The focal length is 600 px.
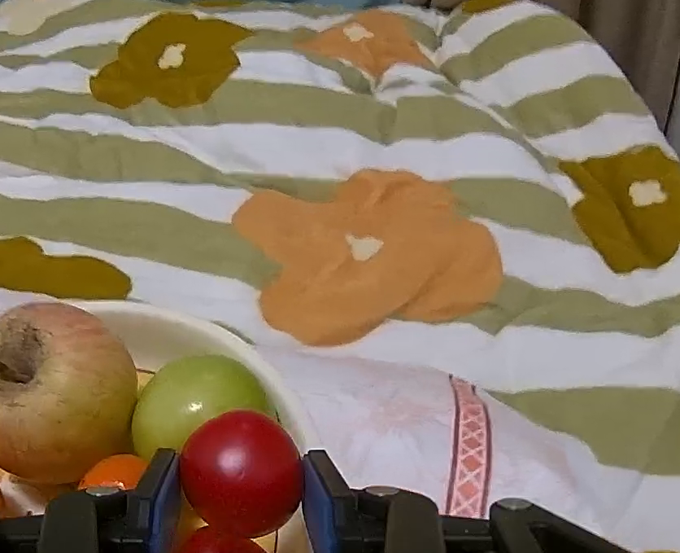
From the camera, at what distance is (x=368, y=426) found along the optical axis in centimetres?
26.3

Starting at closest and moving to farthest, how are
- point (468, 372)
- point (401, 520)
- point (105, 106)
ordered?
point (401, 520)
point (468, 372)
point (105, 106)

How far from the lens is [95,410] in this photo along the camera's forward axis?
199 mm

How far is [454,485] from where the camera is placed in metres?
0.242

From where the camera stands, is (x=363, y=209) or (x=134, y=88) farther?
(x=134, y=88)

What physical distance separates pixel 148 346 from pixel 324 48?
777mm

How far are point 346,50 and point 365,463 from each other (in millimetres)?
814

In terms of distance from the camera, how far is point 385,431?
0.262 meters

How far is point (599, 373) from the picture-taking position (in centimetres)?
49.5

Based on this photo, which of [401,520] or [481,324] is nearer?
[401,520]

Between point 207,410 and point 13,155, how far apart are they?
68.3 centimetres

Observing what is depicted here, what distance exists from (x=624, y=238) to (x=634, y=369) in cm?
21.9

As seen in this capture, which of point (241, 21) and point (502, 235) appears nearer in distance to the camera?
point (502, 235)

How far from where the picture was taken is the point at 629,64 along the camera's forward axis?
3.830 feet

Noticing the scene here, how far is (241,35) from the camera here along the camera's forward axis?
0.856 meters

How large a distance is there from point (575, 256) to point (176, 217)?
16.77 inches

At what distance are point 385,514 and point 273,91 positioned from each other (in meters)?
0.717

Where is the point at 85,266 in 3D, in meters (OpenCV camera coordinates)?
(-0.260, -0.012, 0.589)

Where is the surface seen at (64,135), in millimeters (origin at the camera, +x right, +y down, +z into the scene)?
(-366, -198, 752)

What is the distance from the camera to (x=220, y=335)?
25.5cm

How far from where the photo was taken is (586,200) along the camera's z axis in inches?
27.31

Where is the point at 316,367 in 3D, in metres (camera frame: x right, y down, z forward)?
(-0.011, 0.045, 0.298)

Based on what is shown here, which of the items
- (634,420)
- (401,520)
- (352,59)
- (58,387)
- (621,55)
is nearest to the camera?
(401,520)
